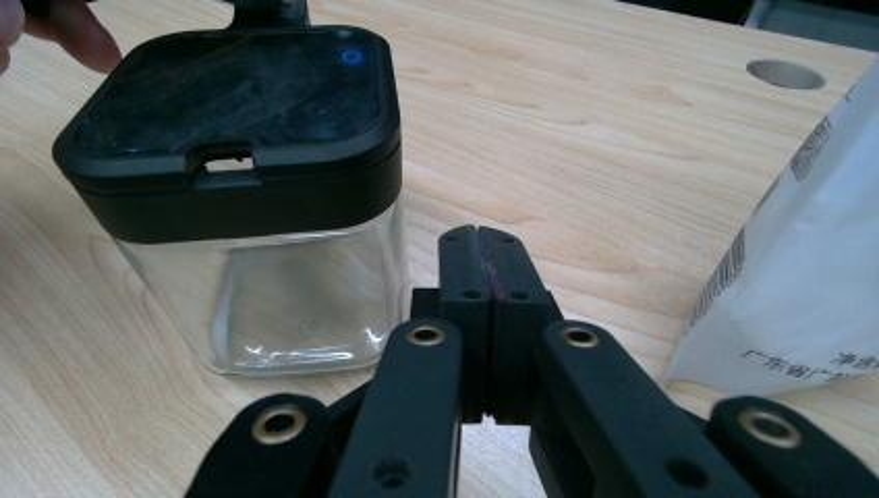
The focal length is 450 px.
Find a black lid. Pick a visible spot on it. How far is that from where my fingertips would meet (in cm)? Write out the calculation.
Where the fingertips would meet: at (474, 275), depth: about 11.2 cm
Black lid: at (278, 98), depth: about 10.5 cm
Forward = object depth - fingertip depth = 10.5 - 11.2 = -0.7 cm
Right of the fingertips: about -4.6 cm
Down from the fingertips: about -4.2 cm
Distance = sqrt(forward^2 + right^2 + down^2) = sqrt((-0.7)^2 + (-4.6)^2 + (-4.2)^2) = 6.3 cm
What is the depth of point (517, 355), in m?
0.078
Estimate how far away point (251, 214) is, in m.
0.097
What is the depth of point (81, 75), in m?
0.313
